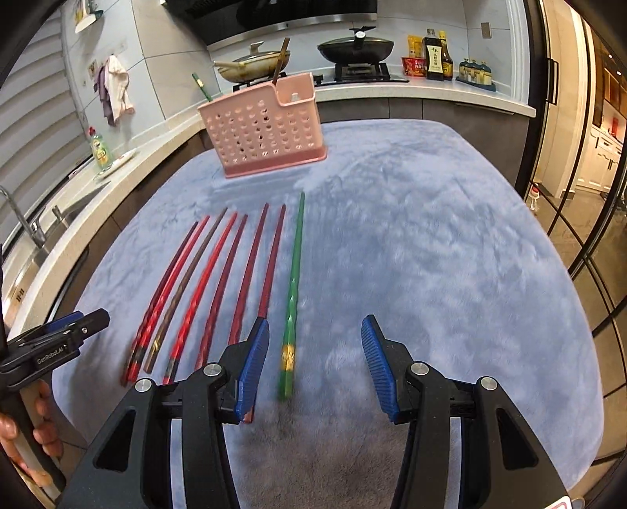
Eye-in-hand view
> Which is nearer to the camera, would you say: pixel column 320, row 378 or the pink perforated holder at column 263, row 129?
pixel column 320, row 378
> Let me know the depth of pixel column 466, row 328. No need to be exact.
approx. 0.15 metres
> Taking depth into account, what's the distance between pixel column 320, row 378 and the pink perforated holder at column 263, row 129? No need to be exact.
approx. 0.34 metres
> From where this photo was taken, how far away is pixel column 122, row 331? No need to be exact.
approx. 0.21 metres
> Check which of pixel column 365, row 421 and pixel column 238, row 389 is farther from the camera.
pixel column 365, row 421
> How far away does pixel column 356, row 109 sit from the point where this was shot? No need to be exact.
approx. 0.68 metres
> What distance is pixel column 413, row 110 from the camera at? No need to be exact.
approx. 0.65 metres
